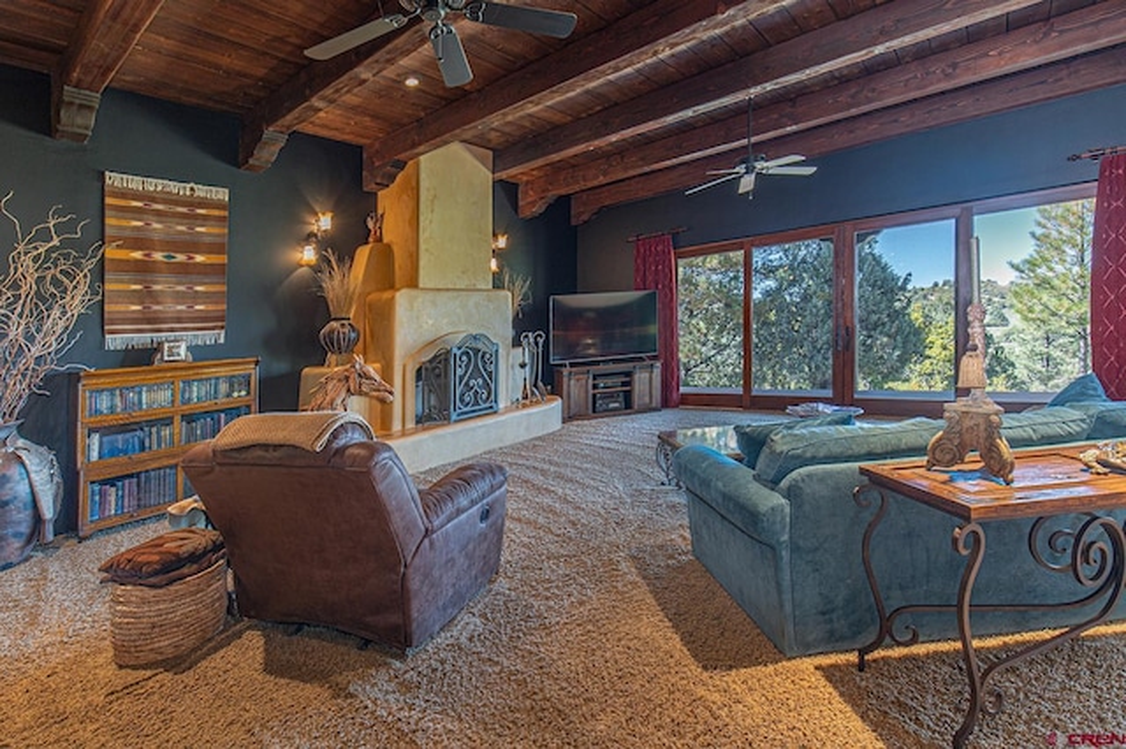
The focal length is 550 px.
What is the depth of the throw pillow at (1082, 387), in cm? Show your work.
Opposite edges: (1047, 404), (1109, 399)
Real size ≈ 31.6 cm
Size in the image = √((1109 - 1047)² + (404 - 399)²) = 62 px
Depth = focal length × real size / size in the image = 550 × 31.6 / 62 = 280.3 cm
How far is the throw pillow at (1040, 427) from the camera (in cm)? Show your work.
Opposite edges: (1000, 430), (1090, 422)
Real size ≈ 33.9 cm
Size in the image = √((1090 - 1000)² + (430 - 422)²) = 90 px
Depth = focal length × real size / size in the image = 550 × 33.9 / 90 = 207.2 cm
